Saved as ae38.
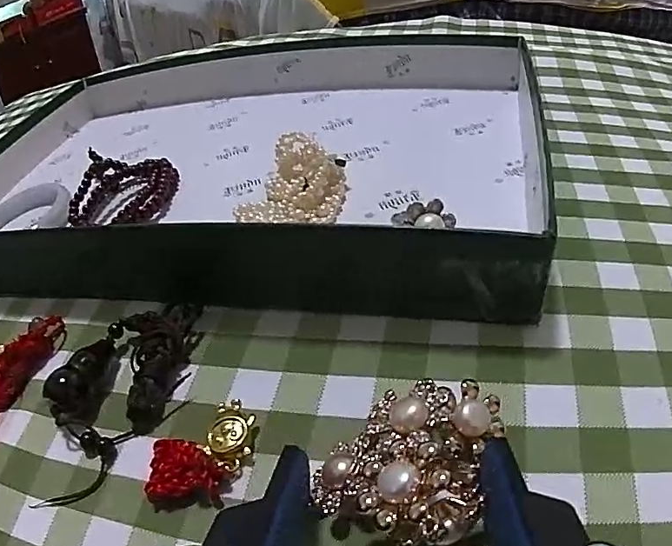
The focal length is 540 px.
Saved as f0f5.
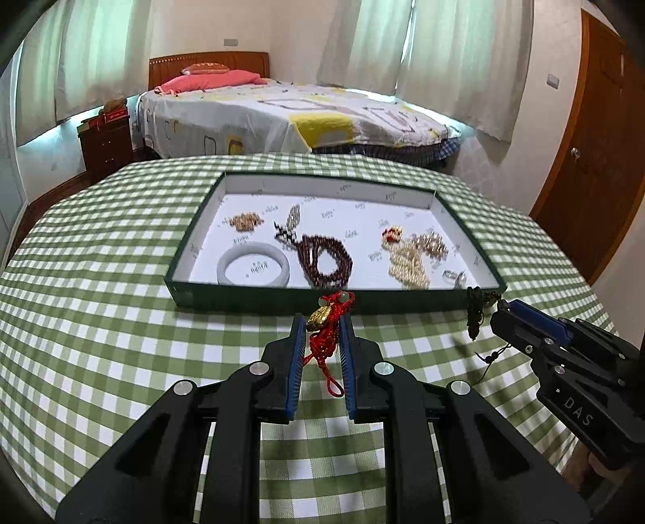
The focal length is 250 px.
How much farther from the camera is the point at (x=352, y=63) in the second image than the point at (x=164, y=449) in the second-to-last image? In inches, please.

53.5 inches

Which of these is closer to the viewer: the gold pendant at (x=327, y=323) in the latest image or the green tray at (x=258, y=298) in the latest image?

The gold pendant

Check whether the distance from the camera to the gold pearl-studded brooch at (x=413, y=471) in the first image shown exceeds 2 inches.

Yes

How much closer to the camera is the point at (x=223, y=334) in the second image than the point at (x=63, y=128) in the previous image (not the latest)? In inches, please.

7.0 inches

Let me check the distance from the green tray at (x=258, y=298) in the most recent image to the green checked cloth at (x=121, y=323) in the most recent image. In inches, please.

5.2 inches

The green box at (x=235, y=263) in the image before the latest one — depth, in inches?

6.5 inches

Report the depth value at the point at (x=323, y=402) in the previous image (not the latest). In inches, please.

5.7 inches

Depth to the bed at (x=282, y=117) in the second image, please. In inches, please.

19.8 inches

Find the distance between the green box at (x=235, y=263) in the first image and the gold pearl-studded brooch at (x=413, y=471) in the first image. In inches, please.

3.5 inches

